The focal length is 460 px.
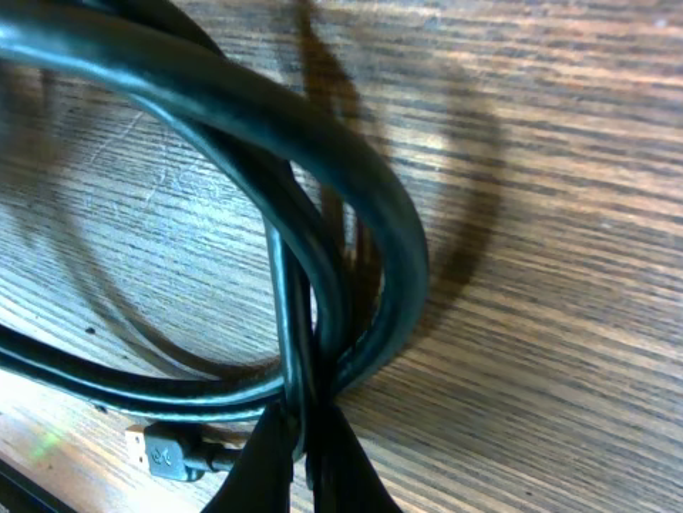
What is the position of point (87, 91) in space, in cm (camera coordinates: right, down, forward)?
(-4.5, -2.9, 7.8)

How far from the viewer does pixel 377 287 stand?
0.072m

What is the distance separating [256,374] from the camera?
10.1 cm

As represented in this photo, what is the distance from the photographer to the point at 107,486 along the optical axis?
21.5 centimetres

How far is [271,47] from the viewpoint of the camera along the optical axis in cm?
6.0

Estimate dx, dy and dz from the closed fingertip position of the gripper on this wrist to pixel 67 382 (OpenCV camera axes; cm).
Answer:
(-6.5, -0.1, 2.2)

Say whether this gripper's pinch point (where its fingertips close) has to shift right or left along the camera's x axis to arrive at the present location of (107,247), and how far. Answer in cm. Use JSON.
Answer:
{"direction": "left", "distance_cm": 4.6}

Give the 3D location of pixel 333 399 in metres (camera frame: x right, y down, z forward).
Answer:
(-0.002, 0.028, 0.090)

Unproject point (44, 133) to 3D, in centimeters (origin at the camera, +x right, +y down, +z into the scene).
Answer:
(-6.1, -2.5, 8.9)

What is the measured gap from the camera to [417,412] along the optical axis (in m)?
0.087

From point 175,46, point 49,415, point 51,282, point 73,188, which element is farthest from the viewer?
point 49,415

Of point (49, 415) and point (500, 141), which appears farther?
point (49, 415)

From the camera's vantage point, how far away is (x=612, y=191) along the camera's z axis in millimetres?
53

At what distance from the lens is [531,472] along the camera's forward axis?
83mm

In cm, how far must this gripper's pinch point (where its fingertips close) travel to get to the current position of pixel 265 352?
1.7

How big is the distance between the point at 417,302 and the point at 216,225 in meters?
0.039

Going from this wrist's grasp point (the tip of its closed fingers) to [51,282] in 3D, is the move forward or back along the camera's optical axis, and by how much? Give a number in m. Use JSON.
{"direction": "forward", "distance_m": 0.029}

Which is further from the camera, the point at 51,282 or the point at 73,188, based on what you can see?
the point at 51,282

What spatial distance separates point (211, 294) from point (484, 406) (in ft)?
0.184

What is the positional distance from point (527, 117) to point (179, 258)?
6.9 centimetres

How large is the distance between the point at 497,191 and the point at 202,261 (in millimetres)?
57

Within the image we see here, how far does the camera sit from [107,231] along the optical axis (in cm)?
9.8

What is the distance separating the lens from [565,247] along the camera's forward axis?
0.059 m

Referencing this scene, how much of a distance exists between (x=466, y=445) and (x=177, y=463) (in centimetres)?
9.2

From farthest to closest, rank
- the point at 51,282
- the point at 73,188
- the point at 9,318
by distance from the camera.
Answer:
the point at 9,318 → the point at 51,282 → the point at 73,188
